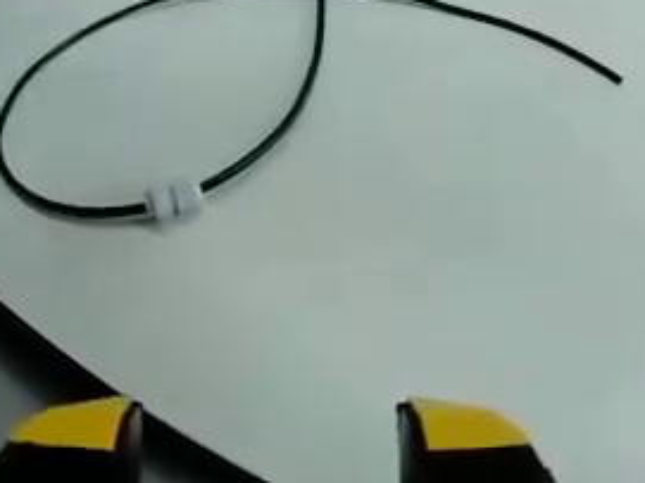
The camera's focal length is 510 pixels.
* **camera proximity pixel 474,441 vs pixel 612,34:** Pixel 474,441.
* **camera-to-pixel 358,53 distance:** 362 millimetres.
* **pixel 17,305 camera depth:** 245 millimetres.
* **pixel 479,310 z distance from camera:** 250 millimetres.
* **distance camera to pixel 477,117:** 325 millimetres.
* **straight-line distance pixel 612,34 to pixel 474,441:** 451 millimetres.
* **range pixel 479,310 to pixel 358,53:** 216 millimetres.
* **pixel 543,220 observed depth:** 279 millimetres.
